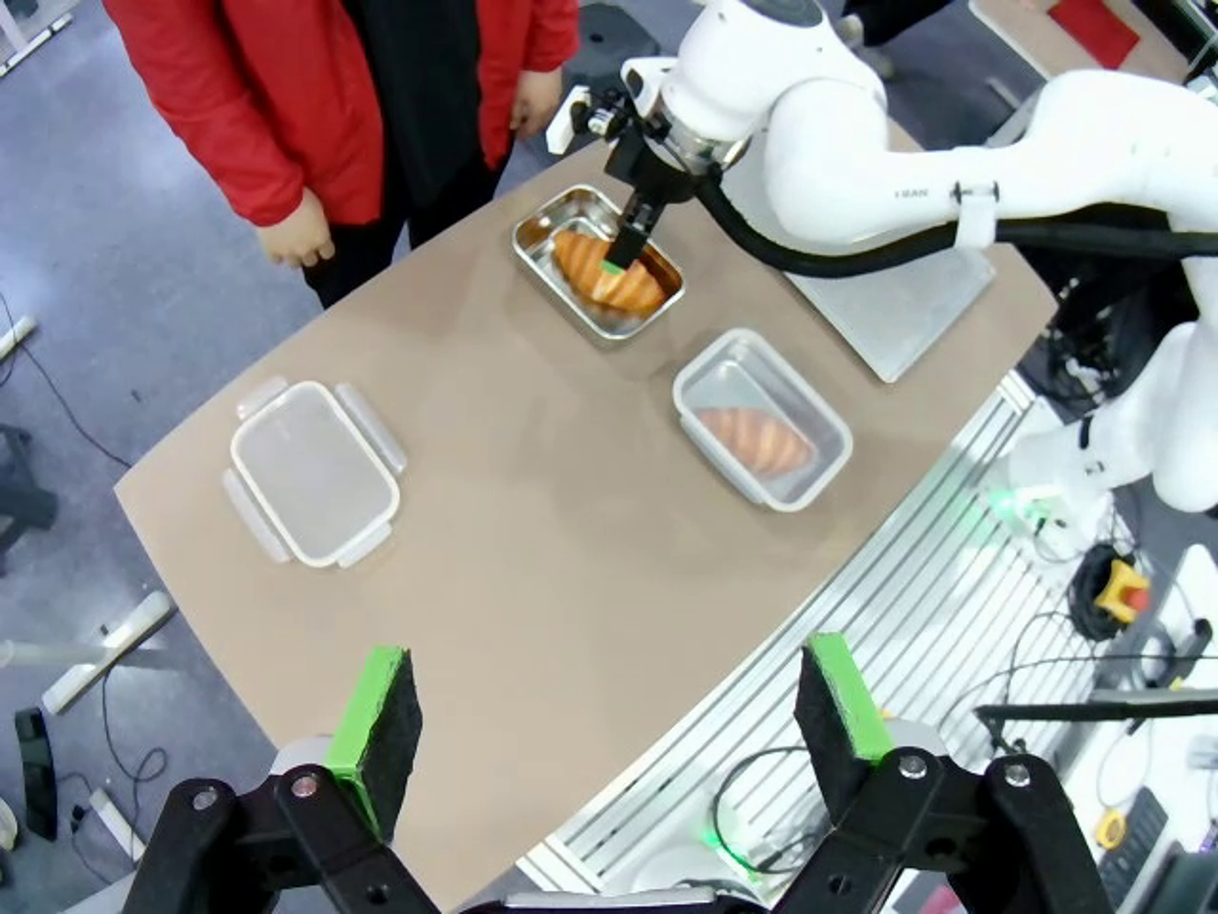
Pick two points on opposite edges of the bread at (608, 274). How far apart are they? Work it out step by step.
Actual size ≈ 13.6 cm
Edges: (555, 248), (661, 301)
Apparent size = √((661 - 555)² + (301 - 248)²) = 119 px
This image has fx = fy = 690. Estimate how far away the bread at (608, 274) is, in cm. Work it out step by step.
Depth = focal length × actual size / apparent size = 690 × 13.6 / 119 = 78.9 cm
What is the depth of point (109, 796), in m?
1.269
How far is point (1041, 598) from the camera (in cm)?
93.3
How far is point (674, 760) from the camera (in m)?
0.806
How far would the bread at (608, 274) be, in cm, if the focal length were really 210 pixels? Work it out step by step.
Depth = focal length × actual size / apparent size = 210 × 13.6 / 119 = 24.0 cm
